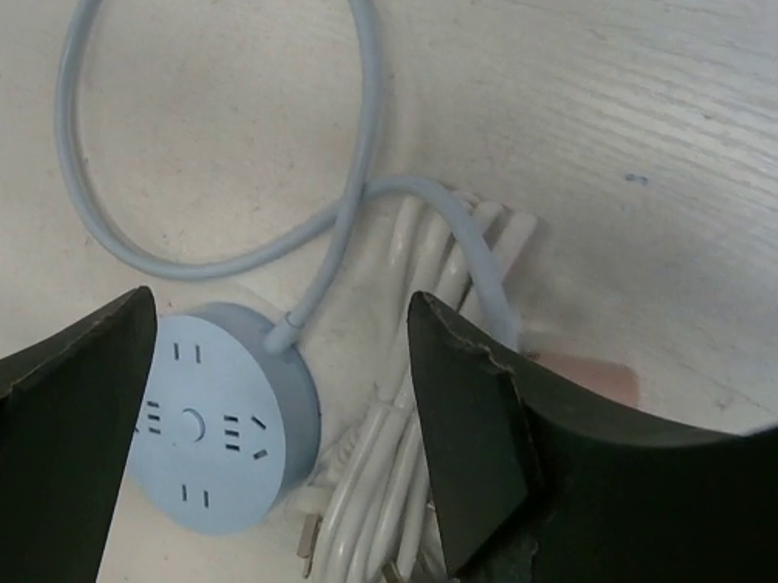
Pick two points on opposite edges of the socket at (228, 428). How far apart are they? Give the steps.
True size ≈ 10.0 cm
Edge pixels: (206, 531), (254, 312)
Size in pixels = sqrt((254 - 206)^2 + (531 - 312)^2) = 224 px
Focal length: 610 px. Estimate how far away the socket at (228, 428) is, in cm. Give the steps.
Distance from the camera = focal length * true size / size in pixels = 610 * 10.0 / 224 = 27.2 cm
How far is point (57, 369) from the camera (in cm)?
9.4
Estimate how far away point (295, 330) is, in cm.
25.9
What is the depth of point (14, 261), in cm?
37.3
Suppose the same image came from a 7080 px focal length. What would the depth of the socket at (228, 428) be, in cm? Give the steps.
Distance from the camera = focal length * true size / size in pixels = 7080 * 10.0 / 224 = 316.1 cm
